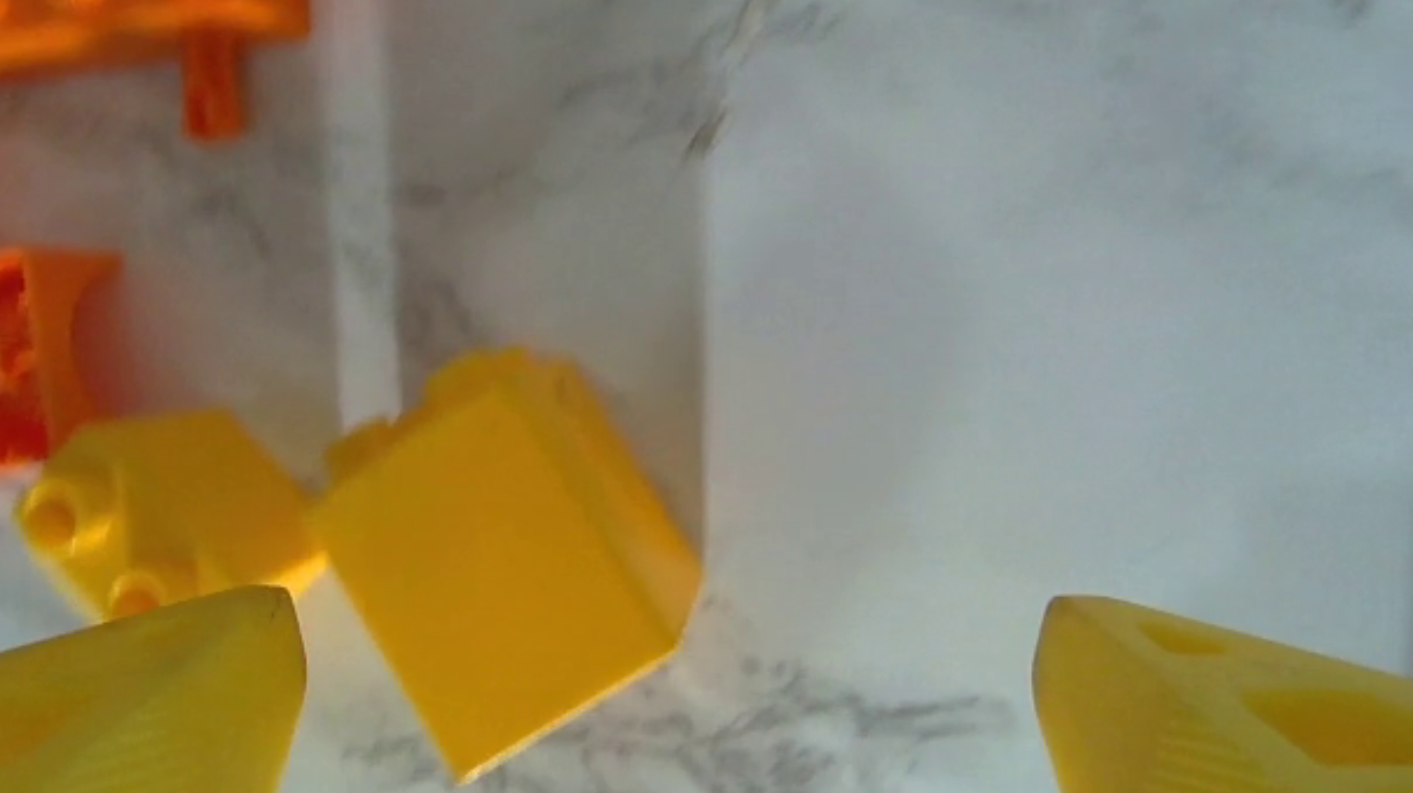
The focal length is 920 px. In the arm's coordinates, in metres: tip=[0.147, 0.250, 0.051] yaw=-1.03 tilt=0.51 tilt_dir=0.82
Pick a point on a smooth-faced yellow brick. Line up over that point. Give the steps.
Smooth-faced yellow brick: pixel (513, 585)
Going straight down, the gripper lands at: (691, 594)
Error right in the picture ~ -0.020 m
Error up in the picture ~ 0.002 m
Picture right, in the arm's axes = (cos(yaw), sin(yaw)) = (cos(-1.03), sin(-1.03)) = (0.515, -0.857)
Picture up, in the arm's axes = (-sin(yaw), cos(yaw)) = (0.857, 0.515)
Move = error right * picture right + error up * picture up = -0.020 * (0.515, -0.857) + 0.002 * (0.857, 0.515) = (-0.009, 0.018) m
New position = tip + move = (0.147, 0.250) + (-0.009, 0.018) = (0.138, 0.268) m
Distance to move = sqrt((-0.009)**2 + 0.018**2) = 0.02012 m
Already lined up (within 0.02 m)? 0.02012 >= 0.02, so no
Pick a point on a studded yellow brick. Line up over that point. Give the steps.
Studded yellow brick: pixel (153, 515)
Going straight down, the gripper lands at: (691, 594)
Error right in the picture ~ -0.070 m
Error up in the picture ~ 0.007 m
Picture right, in the arm's axes = (cos(yaw), sin(yaw)) = (cos(-1.03), sin(-1.03)) = (0.515, -0.857)
Picture up, in the arm's axes = (-sin(yaw), cos(yaw)) = (0.857, 0.515)
Move = error right * picture right + error up * picture up = -0.070 * (0.515, -0.857) + 0.007 * (0.857, 0.515) = (-0.030, 0.064) m
New position = tip + move = (0.147, 0.250) + (-0.030, 0.064) = (0.117, 0.314) m
Distance to move = sqrt((-0.030)**2 + 0.064**2) = 0.071 m
Already lined up (within 0.02 m)? 0.071 >= 0.02, so no
